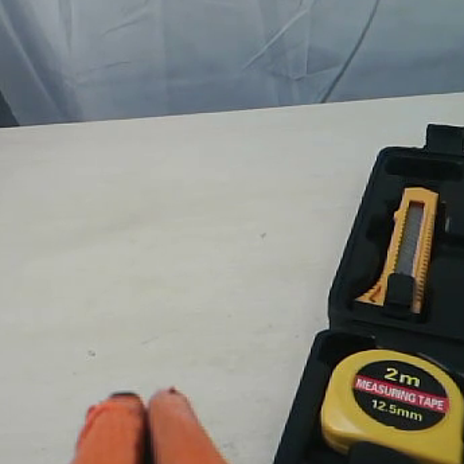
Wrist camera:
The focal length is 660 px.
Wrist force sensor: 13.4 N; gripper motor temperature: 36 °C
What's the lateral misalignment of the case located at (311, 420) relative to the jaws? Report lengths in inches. right by 3.2 inches
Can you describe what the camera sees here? A pale tabletop fills most of the view, with a black case at the right holding a yellow-orange utility knife and a yellow measuring tape. Two orange gripper fingertips show at the bottom, and a greyish plastic-like sheet hangs behind the table.
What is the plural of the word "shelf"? Shelves
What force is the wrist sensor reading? The wrist sensor is reading 13.4 N.
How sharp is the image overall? Slightly soft and grainy
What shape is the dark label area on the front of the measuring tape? It is rounded, close to a circle.
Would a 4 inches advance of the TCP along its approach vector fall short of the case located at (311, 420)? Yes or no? yes
